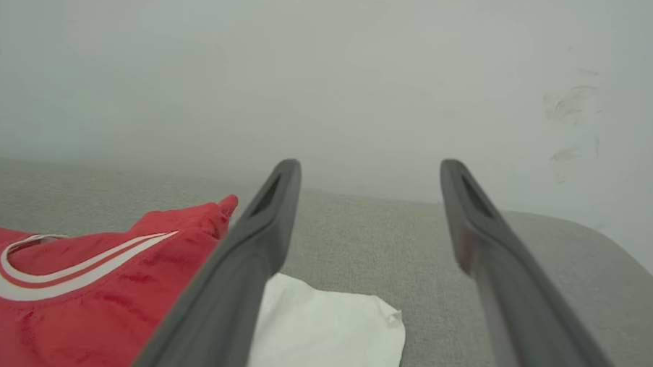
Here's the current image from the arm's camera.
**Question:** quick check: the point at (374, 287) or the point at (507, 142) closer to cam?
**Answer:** point at (374, 287)

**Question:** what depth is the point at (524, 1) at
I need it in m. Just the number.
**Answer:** 0.47

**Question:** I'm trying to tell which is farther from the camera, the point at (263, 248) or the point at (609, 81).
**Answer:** point at (609, 81)

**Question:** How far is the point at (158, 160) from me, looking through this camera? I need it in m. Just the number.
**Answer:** 0.69

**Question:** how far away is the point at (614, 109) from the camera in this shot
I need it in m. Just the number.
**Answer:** 0.52

